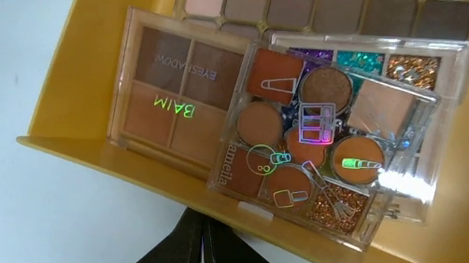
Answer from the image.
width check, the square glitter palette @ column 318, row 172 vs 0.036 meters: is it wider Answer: Yes
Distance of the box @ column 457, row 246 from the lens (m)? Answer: 0.15
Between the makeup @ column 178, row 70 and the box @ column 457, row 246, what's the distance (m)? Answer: 0.14
